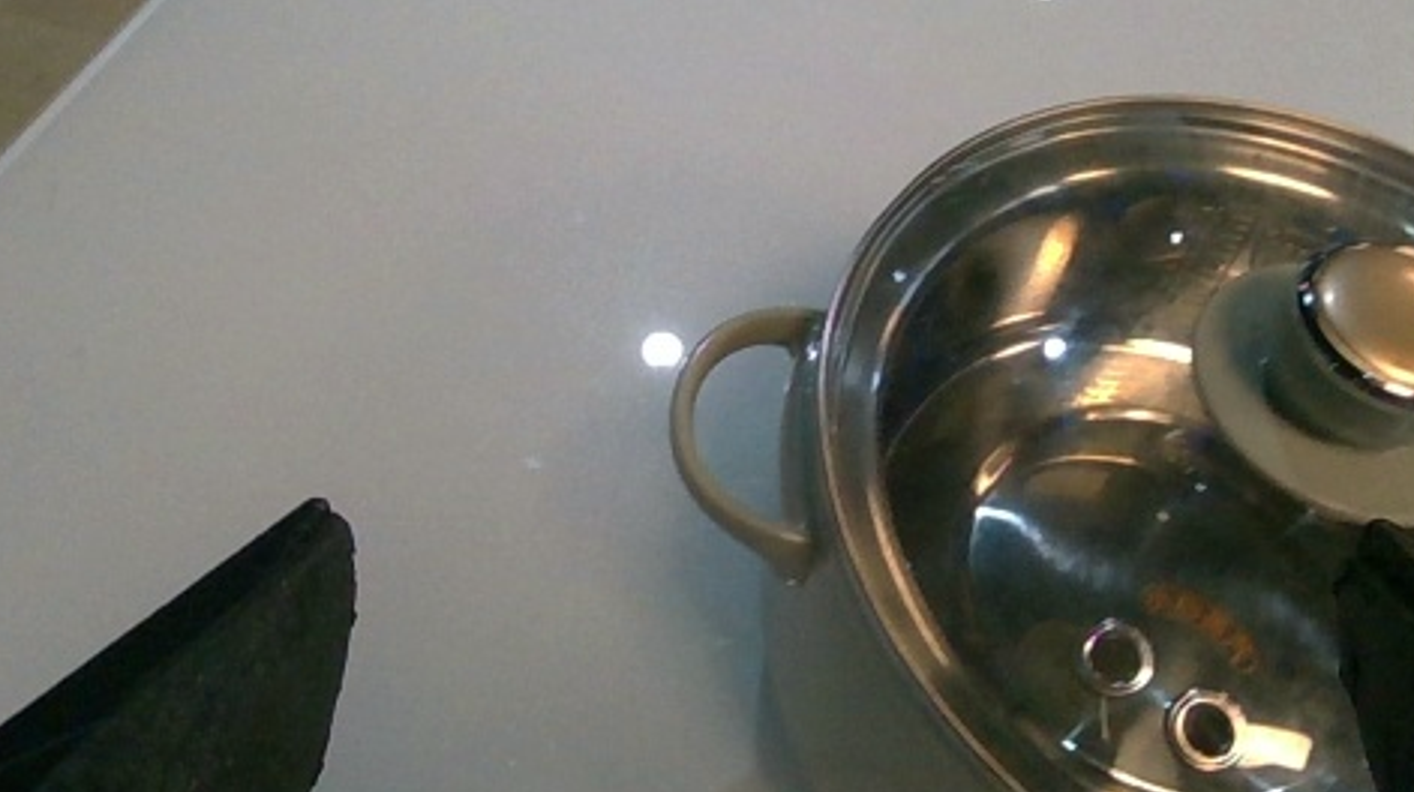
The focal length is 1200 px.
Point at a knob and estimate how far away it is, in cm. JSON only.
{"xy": [1403, 322], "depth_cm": 25.1}
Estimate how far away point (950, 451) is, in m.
0.380
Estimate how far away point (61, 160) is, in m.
0.525
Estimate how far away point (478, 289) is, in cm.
49.1
